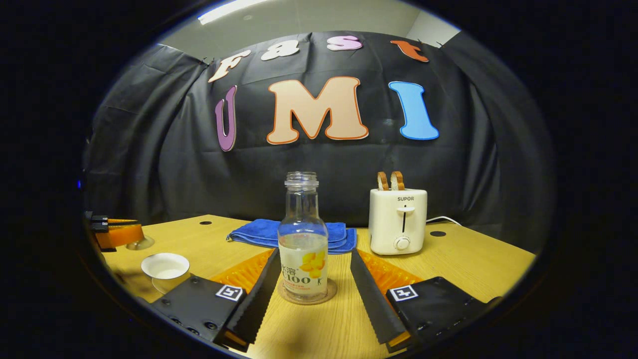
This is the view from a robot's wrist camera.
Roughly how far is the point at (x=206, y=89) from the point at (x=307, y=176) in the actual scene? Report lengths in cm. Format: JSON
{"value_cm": 109.1}

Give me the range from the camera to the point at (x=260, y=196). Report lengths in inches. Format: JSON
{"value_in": 24.1}

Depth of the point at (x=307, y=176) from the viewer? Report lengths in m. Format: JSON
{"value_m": 0.185}

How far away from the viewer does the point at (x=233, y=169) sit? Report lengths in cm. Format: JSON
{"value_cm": 62.4}

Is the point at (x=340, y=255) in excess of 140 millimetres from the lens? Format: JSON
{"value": true}

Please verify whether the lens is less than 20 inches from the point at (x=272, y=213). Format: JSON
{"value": false}

